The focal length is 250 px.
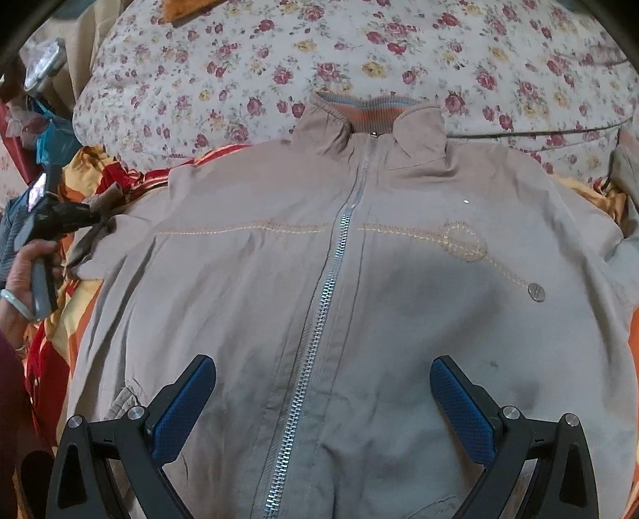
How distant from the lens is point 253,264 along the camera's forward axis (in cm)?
17.8

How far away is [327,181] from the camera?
0.781 ft

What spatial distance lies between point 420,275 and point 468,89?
0.828 ft

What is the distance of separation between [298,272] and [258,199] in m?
0.103

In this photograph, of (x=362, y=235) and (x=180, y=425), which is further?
(x=362, y=235)

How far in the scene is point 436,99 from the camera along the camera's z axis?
0.773 feet

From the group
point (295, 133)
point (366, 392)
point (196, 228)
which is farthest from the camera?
point (295, 133)

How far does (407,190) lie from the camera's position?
0.689 ft

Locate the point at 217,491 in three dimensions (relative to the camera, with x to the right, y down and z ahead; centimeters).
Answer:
(-5.0, 11.0, 7.7)

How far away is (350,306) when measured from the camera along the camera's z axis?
0.143 meters

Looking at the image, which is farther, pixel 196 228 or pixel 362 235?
pixel 196 228

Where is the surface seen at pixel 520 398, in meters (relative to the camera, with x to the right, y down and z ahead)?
(0.101, 0.065, 0.083)

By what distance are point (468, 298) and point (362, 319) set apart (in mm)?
66

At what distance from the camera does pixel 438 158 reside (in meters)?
0.222

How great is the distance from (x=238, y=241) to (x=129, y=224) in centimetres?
22.5

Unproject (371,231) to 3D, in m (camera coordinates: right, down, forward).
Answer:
(0.037, -0.020, 0.180)

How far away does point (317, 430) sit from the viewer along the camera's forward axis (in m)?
0.097

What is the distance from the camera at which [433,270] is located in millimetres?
150

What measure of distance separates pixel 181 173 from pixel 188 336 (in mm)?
258

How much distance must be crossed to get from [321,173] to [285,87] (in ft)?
0.516

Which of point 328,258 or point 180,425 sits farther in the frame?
point 328,258

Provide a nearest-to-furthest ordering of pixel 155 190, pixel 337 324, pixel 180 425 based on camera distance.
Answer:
1. pixel 180 425
2. pixel 337 324
3. pixel 155 190

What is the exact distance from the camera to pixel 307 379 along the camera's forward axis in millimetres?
117
